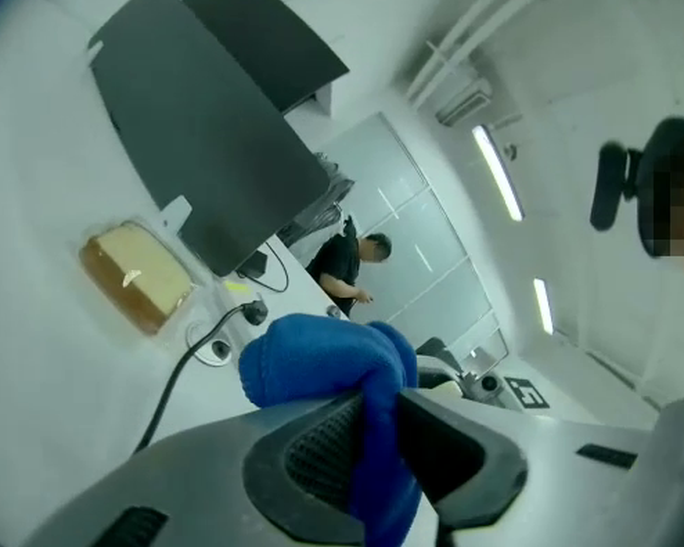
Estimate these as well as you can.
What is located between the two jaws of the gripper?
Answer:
A blue, soft-looking fabric item is held between the jaws of the gripper.
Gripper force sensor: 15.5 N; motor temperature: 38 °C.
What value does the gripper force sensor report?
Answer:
15.5 N
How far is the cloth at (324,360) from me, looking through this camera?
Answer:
0.09 m
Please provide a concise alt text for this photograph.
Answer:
A wrist-mounted camera view shows a gripper holding a blue cloth-like item in a white room, with a person in the background.
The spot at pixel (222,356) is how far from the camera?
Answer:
0.24 m
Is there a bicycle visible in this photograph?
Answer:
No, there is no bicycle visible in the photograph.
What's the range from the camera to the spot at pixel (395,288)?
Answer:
2.84 m
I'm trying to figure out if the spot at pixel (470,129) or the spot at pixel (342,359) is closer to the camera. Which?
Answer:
The spot at pixel (342,359)
